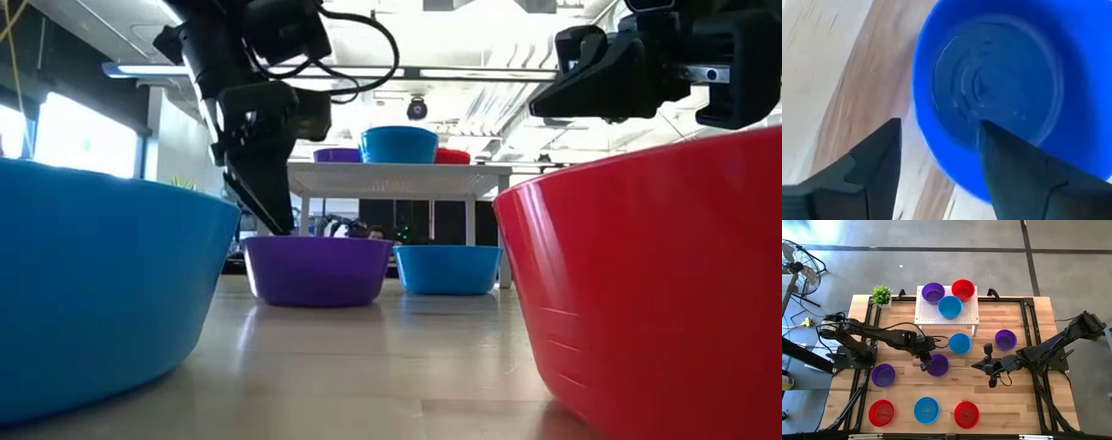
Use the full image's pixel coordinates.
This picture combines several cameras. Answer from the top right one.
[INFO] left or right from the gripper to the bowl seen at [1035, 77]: right
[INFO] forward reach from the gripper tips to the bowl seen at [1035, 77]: 6.1cm
